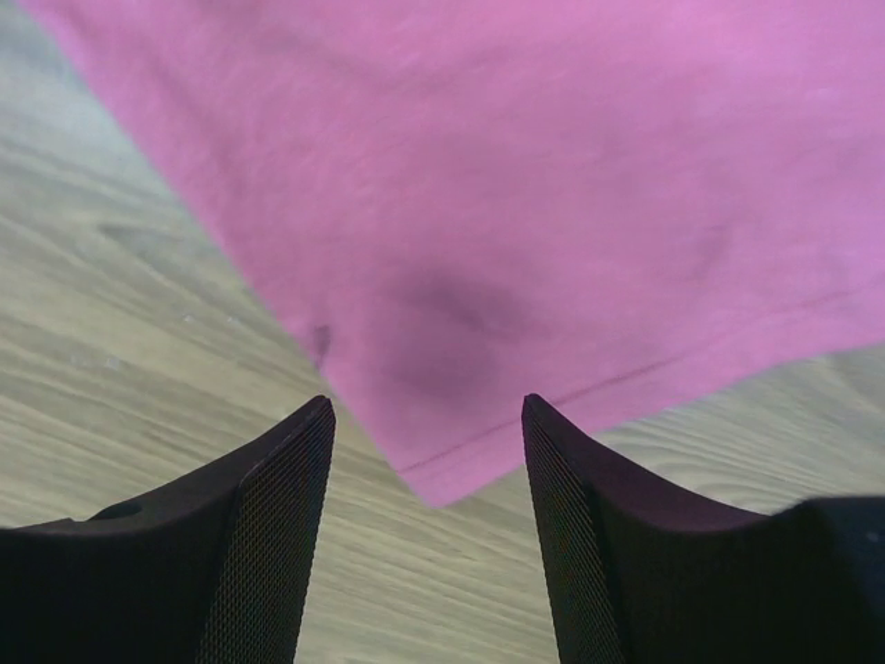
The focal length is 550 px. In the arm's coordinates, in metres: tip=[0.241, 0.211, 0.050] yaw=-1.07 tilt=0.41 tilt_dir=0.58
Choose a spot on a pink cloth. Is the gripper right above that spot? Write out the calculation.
Pink cloth: at (610, 208)
Spot straight below the gripper: (432, 351)
Gap right in the image ≈ 0.051 m
Gap up in the image ≈ 0.047 m
Image right, in the arm's axes = (cos(yaw), sin(yaw)) = (cos(-1.07), sin(-1.07)) = (0.480, -0.877)
Image up, in the arm's axes = (-sin(yaw), cos(yaw)) = (0.877, 0.480)
Move = gap right × image right + gap up × image up = 0.051 × (0.480, -0.877) + 0.047 × (0.877, 0.480) = (0.066, -0.022) m
Goal = tip + move = (0.241, 0.211) + (0.066, -0.022) = (0.307, 0.189) m
Distance to move = √(0.066² + (-0.022)²) = 0.070 m
Lined up (within 0.02 m)? 0.070 ≥ 0.02, so no
